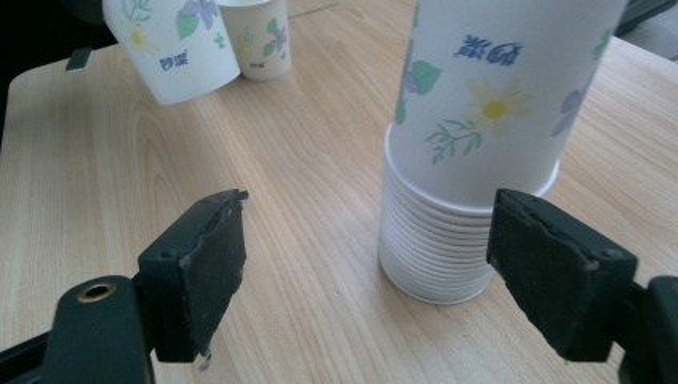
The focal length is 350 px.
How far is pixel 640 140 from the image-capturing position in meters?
0.273

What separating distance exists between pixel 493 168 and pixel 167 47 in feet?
0.568

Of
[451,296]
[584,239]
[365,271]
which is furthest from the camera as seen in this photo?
[365,271]

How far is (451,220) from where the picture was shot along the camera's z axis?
0.452 ft

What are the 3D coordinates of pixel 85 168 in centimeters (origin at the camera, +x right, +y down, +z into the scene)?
(-21.7, -2.0, 29.6)

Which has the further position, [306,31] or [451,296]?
[306,31]

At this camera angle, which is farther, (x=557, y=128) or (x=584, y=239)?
(x=557, y=128)

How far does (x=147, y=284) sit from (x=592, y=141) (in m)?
0.324

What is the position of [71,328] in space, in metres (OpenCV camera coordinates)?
(-0.042, 0.022, 0.054)

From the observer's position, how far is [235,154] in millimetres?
294

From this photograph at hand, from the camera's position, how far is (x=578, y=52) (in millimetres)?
93

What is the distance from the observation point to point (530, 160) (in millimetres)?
118

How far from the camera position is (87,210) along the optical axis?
0.268 metres

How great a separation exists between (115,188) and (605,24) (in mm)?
317

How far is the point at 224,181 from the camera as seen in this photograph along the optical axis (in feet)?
0.906

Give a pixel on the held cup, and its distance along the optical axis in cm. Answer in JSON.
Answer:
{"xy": [171, 48], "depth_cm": 18.5}

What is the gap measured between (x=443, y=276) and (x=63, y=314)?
0.155m

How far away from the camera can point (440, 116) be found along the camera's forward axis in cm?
11.2
